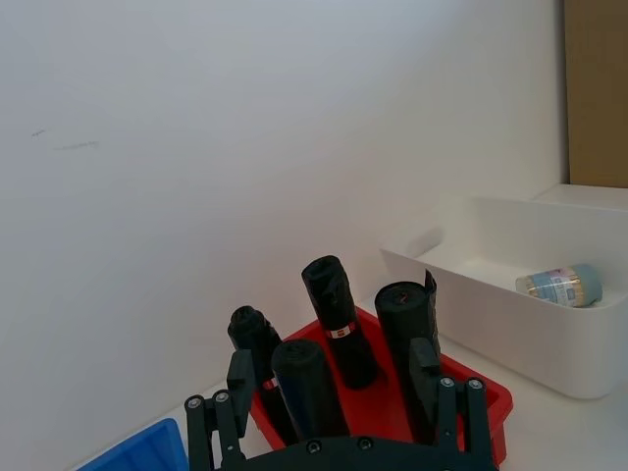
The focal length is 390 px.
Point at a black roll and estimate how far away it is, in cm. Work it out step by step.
Location: (326, 280)
Endpoints: (324, 329), (356, 317)
Apparent size = sqrt((356 - 324)**2 + (329 - 317)**2) = 34 px
True size ~ 3.7 cm
Distance from the camera = focal length * true size / apparent size = 390 * 3.7 / 34 = 42.4 cm
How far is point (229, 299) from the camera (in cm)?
52.9
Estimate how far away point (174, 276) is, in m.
0.49
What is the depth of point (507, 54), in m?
0.70
